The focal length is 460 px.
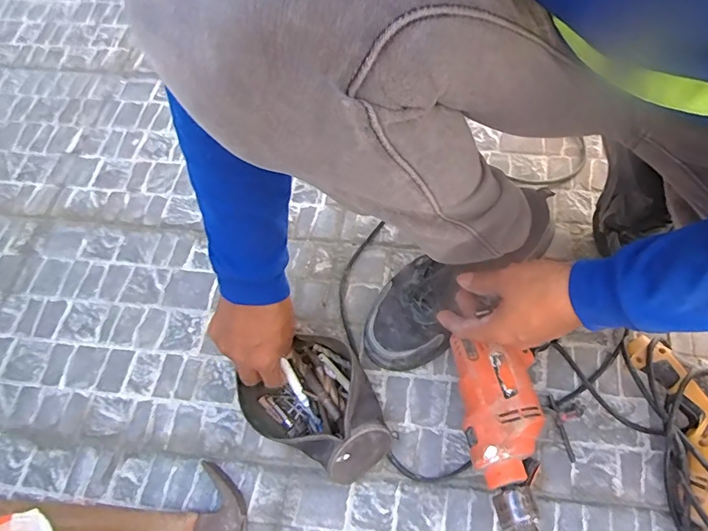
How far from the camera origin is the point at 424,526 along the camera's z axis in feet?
1.654

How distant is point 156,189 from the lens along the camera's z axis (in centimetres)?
78.7

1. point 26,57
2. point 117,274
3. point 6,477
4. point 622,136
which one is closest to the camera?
point 622,136

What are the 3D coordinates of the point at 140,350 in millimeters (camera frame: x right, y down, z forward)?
(-275, 115, 673)

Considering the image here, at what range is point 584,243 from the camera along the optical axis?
609mm

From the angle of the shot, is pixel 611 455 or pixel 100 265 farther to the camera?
pixel 100 265

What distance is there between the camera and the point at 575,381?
0.529m

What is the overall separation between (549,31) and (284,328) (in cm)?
35.5

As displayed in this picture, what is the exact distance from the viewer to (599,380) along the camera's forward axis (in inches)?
20.81

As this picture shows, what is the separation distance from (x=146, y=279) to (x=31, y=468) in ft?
0.856

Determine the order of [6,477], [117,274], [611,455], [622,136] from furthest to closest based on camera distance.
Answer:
[117,274]
[6,477]
[611,455]
[622,136]

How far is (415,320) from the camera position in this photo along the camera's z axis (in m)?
0.547

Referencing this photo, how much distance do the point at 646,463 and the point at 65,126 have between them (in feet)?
3.327

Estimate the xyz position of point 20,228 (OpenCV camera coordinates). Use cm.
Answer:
(-48.8, -5.4, 79.8)

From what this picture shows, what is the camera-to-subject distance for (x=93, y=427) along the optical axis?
63.4 centimetres

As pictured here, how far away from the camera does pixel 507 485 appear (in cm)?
44.1

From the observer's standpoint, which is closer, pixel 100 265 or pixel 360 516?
pixel 360 516

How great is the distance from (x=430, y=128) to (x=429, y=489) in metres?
0.423

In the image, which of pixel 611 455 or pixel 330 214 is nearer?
pixel 611 455

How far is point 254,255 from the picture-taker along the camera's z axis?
0.464 metres

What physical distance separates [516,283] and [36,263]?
0.705 m

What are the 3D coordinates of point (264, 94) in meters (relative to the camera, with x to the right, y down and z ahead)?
(-0.036, -0.073, 0.212)

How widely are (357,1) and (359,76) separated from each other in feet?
0.096
